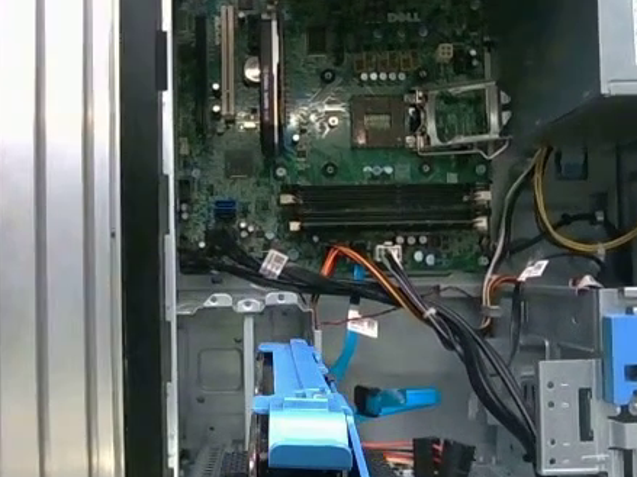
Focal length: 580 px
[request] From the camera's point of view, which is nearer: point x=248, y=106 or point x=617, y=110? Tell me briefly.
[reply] Point x=617, y=110 is closest.
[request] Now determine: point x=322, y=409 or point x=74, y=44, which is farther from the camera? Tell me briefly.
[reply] The farther one is point x=74, y=44.
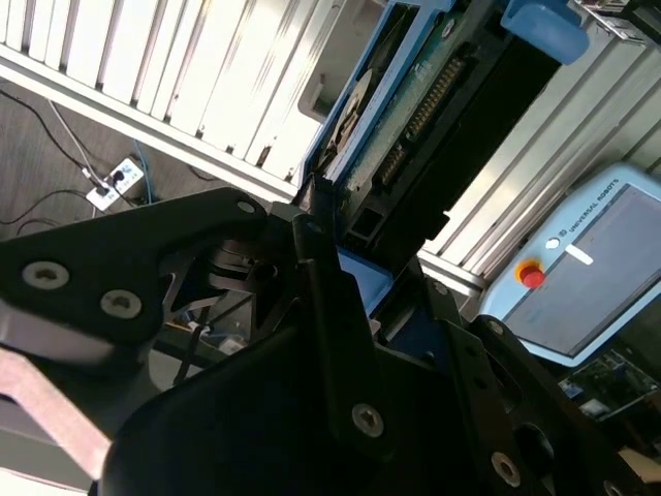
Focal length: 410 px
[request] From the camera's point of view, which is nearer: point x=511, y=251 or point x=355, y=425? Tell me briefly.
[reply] Point x=355, y=425 is closest.
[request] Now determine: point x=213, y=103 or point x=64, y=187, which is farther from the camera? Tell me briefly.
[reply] The farther one is point x=64, y=187.
